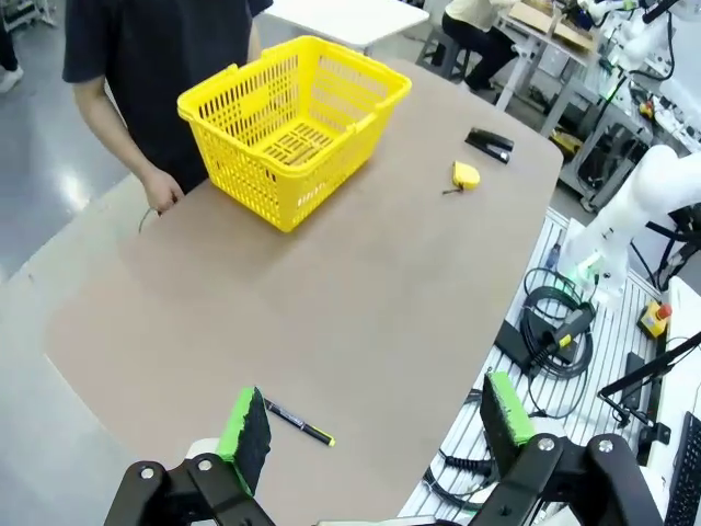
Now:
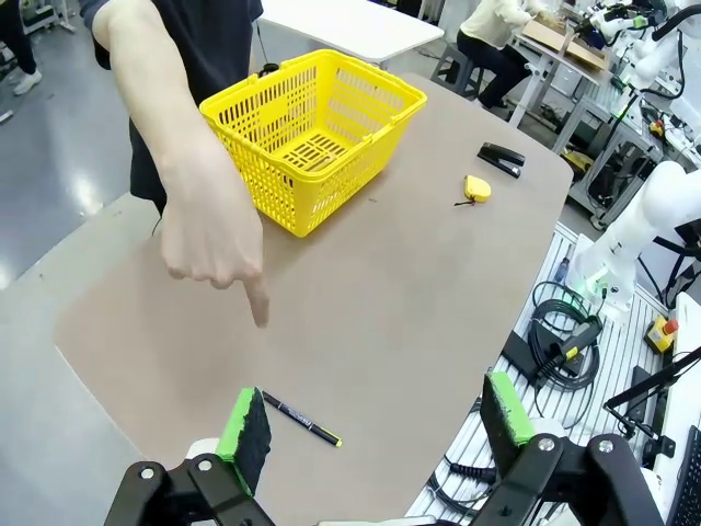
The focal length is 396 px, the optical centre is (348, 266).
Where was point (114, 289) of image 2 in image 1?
[98, 292]
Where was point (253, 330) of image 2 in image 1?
[241, 328]
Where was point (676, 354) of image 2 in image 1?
[670, 339]
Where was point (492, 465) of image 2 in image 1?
[487, 457]
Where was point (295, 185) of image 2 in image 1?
[277, 180]
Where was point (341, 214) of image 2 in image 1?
[327, 206]
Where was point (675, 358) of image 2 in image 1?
[669, 345]
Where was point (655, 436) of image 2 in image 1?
[650, 423]
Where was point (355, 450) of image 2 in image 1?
[348, 450]
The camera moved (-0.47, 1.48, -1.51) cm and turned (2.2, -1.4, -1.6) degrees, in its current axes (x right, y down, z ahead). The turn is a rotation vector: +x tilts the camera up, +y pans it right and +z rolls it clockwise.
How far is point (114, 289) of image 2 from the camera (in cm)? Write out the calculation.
In image 1: (98, 292)
Lens distortion: too large to triangulate
Estimated depth ≈ 57.6 cm
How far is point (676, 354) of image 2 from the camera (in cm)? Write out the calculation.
In image 1: (670, 339)
Lens distortion: too large to triangulate
Estimated depth ≈ 79.5 cm
